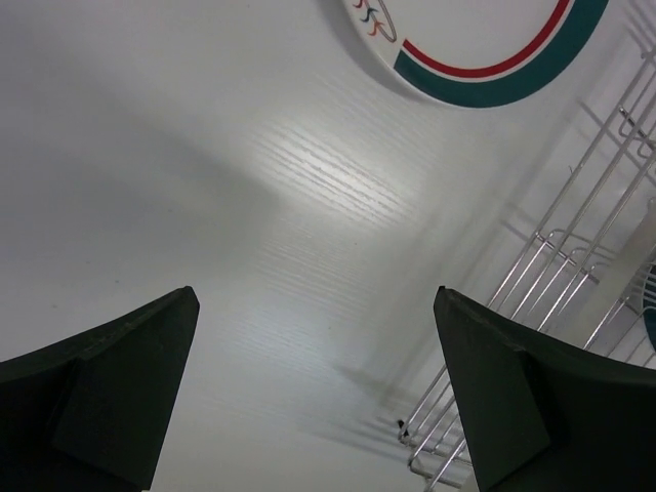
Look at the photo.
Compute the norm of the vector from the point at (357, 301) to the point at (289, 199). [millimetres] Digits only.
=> 90
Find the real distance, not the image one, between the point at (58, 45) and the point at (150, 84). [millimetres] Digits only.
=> 43
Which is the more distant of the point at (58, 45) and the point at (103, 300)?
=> point at (103, 300)
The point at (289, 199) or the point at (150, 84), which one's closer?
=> point at (150, 84)
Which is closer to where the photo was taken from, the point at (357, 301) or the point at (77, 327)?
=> point at (77, 327)
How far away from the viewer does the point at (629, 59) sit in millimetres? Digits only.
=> 307
